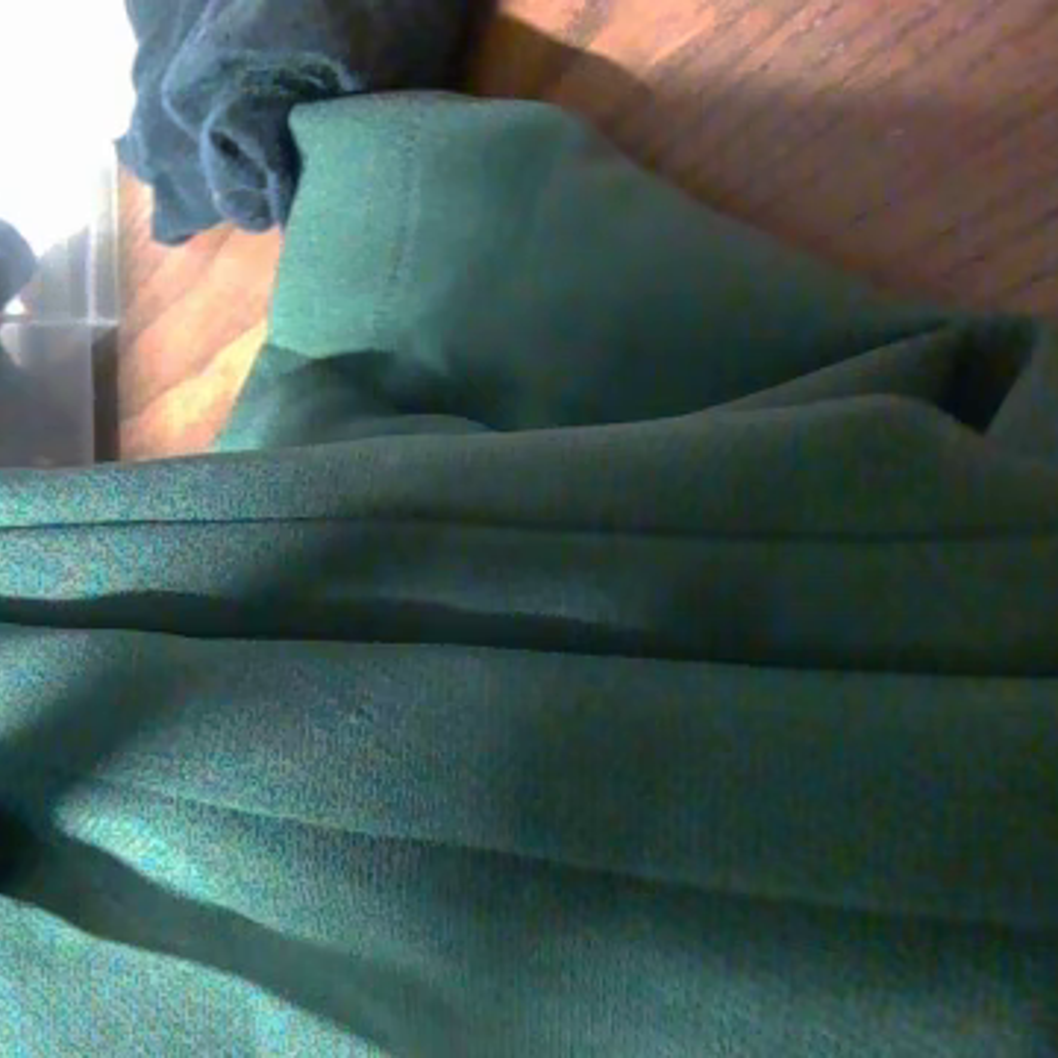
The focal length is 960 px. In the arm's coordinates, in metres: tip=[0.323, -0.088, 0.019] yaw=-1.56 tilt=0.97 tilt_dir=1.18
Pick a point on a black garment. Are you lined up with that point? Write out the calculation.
Black garment: at (242, 57)
Where the gripper would land if it went straight down: (456, 875)
Gap right in the picture ≈ -0.067 m
Gap up in the picture ≈ 0.100 m
Picture right, in the arm's axes = (cos(yaw), sin(yaw)) = (cos(-1.56), sin(-1.56)) = (0.011, -1.000)
Picture up, in the arm's axes = (-sin(yaw), cos(yaw)) = (1.000, 0.011)
Move = gap right × picture right + gap up × picture up = -0.067 × (0.011, -1.000) + 0.100 × (1.000, 0.011) = (0.099, 0.068) m
Target = tip + move = (0.323, -0.088) + (0.099, 0.068) = (0.422, -0.020) m
Length of the move = √(0.099² + 0.068²) = 0.120 m
Lined up (within 0.02 m)? 0.120 ≥ 0.02, so no
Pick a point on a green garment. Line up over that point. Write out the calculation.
Green garment: at (580, 709)
Where the gripper would land if it went straight down: (456, 875)
Gap right in the picture ≈ 0.026 m
Gap up in the picture ≈ 0.025 m
Picture right, in the arm's axes = (cos(yaw), sin(yaw)) = (cos(-1.56), sin(-1.56)) = (0.011, -1.000)
Picture up, in the arm's axes = (-sin(yaw), cos(yaw)) = (1.000, 0.011)
Move = gap right × picture right + gap up × picture up = 0.026 × (0.011, -1.000) + 0.025 × (1.000, 0.011) = (0.025, -0.026) m
Target = tip + move = (0.323, -0.088) + (0.025, -0.026) = (0.348, -0.114) m
Length of the move = √(0.025² + (-0.026)²) = 0.036 m
Lined up already (within 0.02 m)? 0.036 ≥ 0.02, so no
